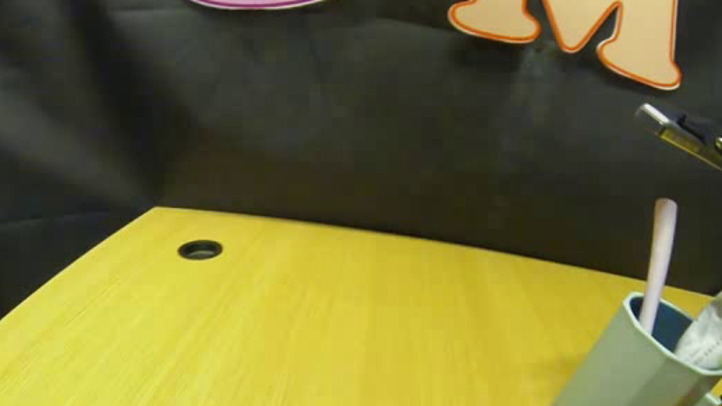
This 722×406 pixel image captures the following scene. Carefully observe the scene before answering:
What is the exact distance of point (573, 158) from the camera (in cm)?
56.2

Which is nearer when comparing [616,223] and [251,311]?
[251,311]

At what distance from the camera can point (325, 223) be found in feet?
2.039

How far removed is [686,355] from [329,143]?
48.4 cm

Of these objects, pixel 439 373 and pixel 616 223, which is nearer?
pixel 439 373

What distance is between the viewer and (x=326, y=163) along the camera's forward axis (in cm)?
58.9

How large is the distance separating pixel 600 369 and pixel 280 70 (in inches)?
19.95

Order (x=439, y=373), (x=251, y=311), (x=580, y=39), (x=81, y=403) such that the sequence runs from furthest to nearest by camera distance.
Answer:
(x=580, y=39) > (x=251, y=311) > (x=439, y=373) > (x=81, y=403)

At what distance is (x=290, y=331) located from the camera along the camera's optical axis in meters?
0.357

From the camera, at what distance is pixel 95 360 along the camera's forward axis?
28.0cm

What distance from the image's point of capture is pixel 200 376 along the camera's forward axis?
0.283 metres

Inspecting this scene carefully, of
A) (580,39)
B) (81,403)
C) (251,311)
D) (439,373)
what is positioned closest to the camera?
(81,403)

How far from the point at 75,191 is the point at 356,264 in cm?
43.6

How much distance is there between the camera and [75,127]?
55.0cm

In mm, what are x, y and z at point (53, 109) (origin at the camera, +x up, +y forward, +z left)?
(195, 534, 437)

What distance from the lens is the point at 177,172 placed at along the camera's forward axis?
59.8 cm

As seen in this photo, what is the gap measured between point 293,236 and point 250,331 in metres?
0.232

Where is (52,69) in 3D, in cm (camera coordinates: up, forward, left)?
(26.6, 51.7, 43.7)

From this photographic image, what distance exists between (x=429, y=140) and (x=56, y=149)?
20.73 inches

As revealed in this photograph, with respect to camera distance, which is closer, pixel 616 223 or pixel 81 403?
pixel 81 403

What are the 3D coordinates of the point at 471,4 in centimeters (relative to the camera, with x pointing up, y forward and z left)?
(29.5, 50.5, -13.0)

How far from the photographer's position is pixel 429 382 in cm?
30.8

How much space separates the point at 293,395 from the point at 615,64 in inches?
23.23
